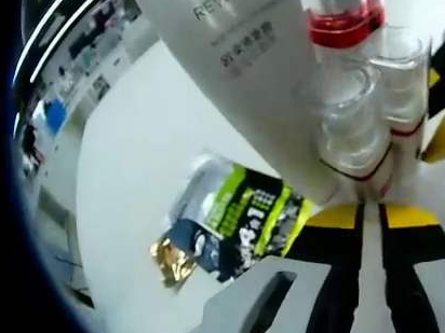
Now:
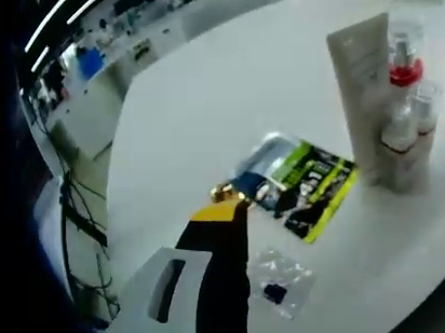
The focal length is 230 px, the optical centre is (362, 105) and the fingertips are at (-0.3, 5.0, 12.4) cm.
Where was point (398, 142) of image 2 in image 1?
[351, 160]
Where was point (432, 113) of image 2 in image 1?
[419, 90]
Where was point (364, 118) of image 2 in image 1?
[274, 124]
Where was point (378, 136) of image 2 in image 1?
[315, 153]
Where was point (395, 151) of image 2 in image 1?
[353, 177]
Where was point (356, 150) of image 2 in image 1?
[286, 176]
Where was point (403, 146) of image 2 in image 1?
[363, 164]
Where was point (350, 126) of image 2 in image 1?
[254, 143]
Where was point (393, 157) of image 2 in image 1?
[354, 185]
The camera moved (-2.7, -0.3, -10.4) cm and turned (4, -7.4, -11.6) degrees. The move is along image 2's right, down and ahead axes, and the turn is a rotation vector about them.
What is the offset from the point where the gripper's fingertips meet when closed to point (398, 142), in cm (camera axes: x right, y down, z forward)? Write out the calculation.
Match in image 1: (351, 160)
Lens distortion: small
Without the rotation = (351, 160) rotated by (-4, 7.4, 11.6) degrees = (368, 177)
Shift in y = 177 - 142 = 35 px
Pixels from centre = 177 - 105 = 72 px
Depth = (focal length * move down - pixels from centre * move ahead) / shift = (230 * (-0.3) - 72 * (-10.4)) / 35 = (-69 - (-748.8)) / 35 = 679.8 / 35 = 19.4 cm
Right of the camera = (x - centre x) * depth / focal length = (398 - 362) * 19.4 / 230 = 3.0 cm
Down from the camera = (y - centre y) * depth / focal length = (142 - 105) * 19.4 / 230 = 3.1 cm
Offset = (right, down, depth) - fingertips = (3.0, 3.1, 19.4) - (-0.3, 5.0, 12.4) = (3.3, -1.9, 7.0) cm
Would closing now pinch that exact spot? no
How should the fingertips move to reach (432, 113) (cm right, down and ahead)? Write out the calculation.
Match in image 1: (419, 90)
Lens distortion: too large to triangulate
Depth ≈ 20.1 cm
Right of the camera ≈ 6.3 cm
Down from the camera ≈ 0.7 cm
Offset = (right, down, depth) - fingertips = (6.3, 0.7, 20.1) - (-0.3, 5.0, 12.4) = (6.6, -4.3, 7.7) cm
Would closing now pinch that exact spot? no
